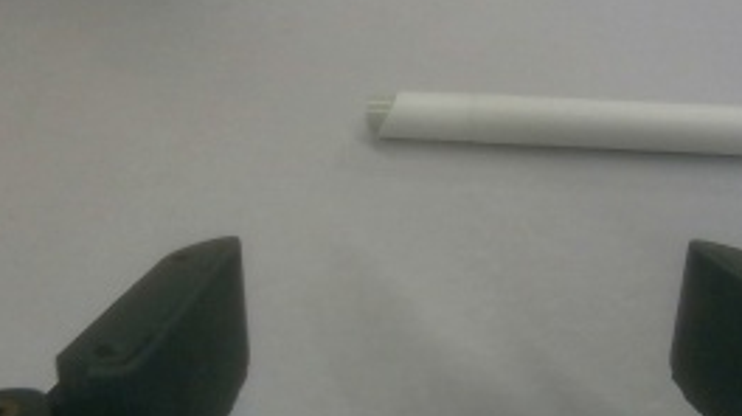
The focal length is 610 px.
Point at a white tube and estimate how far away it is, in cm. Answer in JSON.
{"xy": [484, 119], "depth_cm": 16.0}
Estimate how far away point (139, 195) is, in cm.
16.5
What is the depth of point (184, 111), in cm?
18.1
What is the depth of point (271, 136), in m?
0.174
